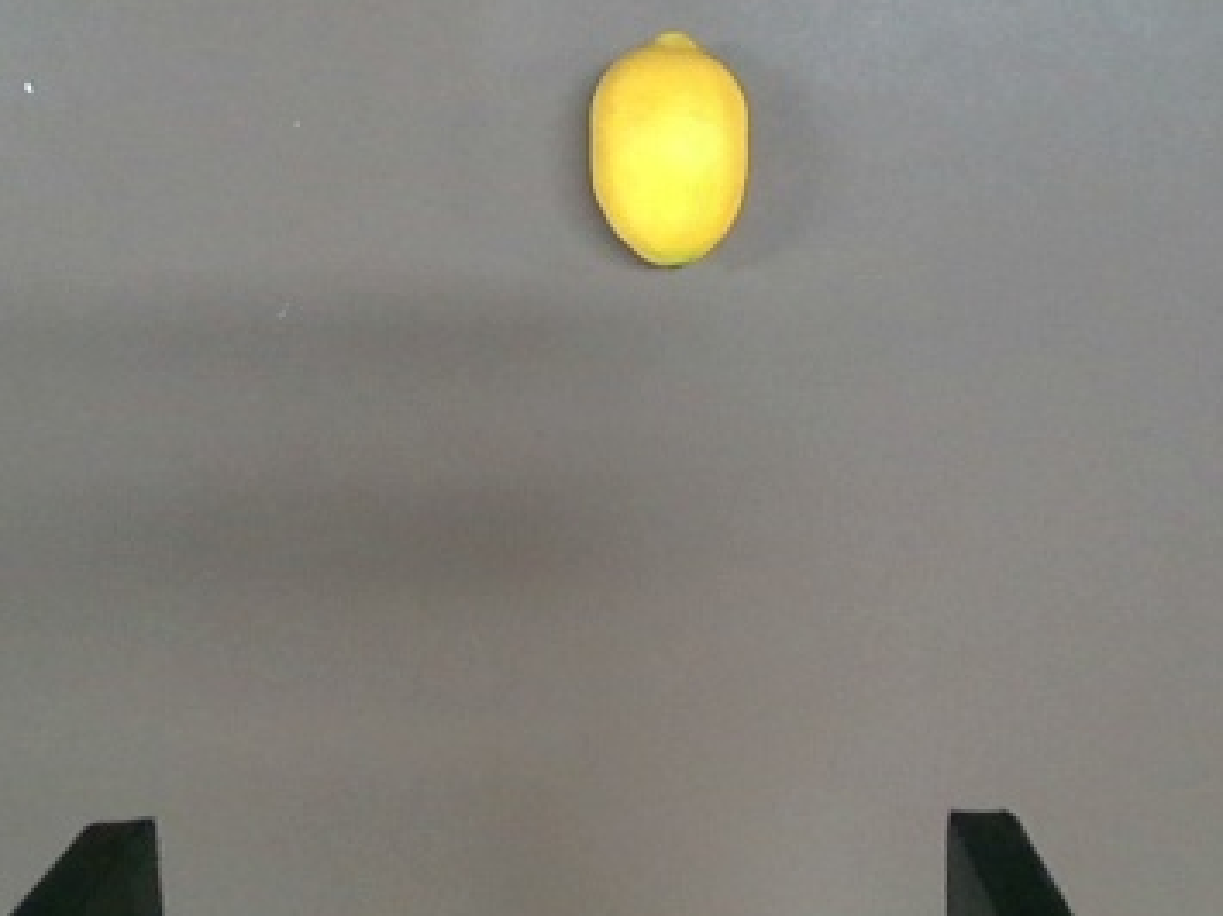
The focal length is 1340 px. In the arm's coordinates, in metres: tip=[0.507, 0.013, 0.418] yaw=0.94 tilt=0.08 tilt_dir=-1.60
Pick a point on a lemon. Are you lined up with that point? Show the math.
Lemon: at (670, 115)
Spot straight below the gripper: (673, 334)
Error right in the picture ≈ 0.002 m
Error up in the picture ≈ 0.093 m
Picture right, in the arm's axes = (cos(yaw), sin(yaw)) = (cos(0.94), sin(0.94)) = (0.590, 0.808)
Picture up, in the arm's axes = (-sin(yaw), cos(yaw)) = (-0.808, 0.590)
Move = error right * picture right + error up * picture up = 0.002 * (0.590, 0.808) + 0.093 * (-0.808, 0.590) = (-0.074, 0.056) m
Goal = tip + move = (0.507, 0.013) + (-0.074, 0.056) = (0.433, 0.069) m
Distance to move = sqrt((-0.074)^2 + 0.056^2) = 0.093 m
Lined up (within 0.02 m)? 0.093 >= 0.02, so no
